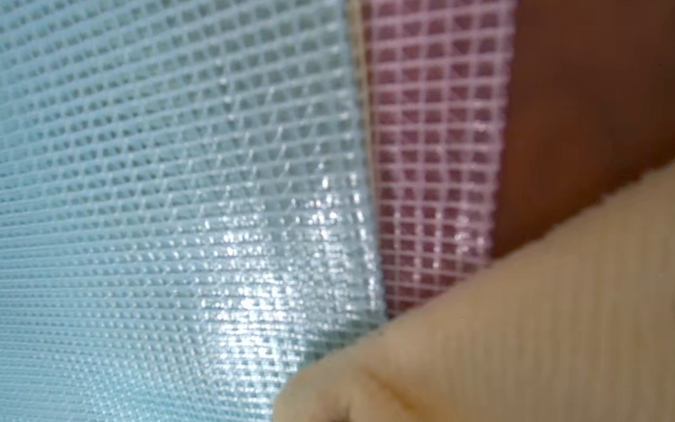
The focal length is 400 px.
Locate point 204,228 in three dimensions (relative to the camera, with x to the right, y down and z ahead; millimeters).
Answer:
(-26, 3, 77)

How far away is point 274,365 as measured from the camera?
8.5 cm

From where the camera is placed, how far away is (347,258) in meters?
0.074

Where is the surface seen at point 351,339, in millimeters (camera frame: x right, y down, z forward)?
(3, 24, 79)

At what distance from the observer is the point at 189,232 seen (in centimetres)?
7.8

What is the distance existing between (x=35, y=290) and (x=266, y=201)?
0.231 ft

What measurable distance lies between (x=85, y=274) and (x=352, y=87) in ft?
0.239

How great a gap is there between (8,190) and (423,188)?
3.53 inches

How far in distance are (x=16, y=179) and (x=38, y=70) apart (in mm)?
25

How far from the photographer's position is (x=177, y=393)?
3.71 inches

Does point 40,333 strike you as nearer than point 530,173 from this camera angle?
No

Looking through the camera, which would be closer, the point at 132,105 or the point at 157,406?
the point at 132,105

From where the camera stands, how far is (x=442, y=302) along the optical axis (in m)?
0.072

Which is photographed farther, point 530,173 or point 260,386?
point 260,386

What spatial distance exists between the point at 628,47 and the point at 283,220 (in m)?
0.054

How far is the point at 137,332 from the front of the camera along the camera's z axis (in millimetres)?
91

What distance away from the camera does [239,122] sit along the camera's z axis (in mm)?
68

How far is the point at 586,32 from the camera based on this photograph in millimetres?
56

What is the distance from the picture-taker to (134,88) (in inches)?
2.78

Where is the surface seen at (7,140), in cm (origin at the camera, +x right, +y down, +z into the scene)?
(-6.9, -1.3, 8.2)

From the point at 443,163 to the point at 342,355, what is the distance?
3.8 centimetres
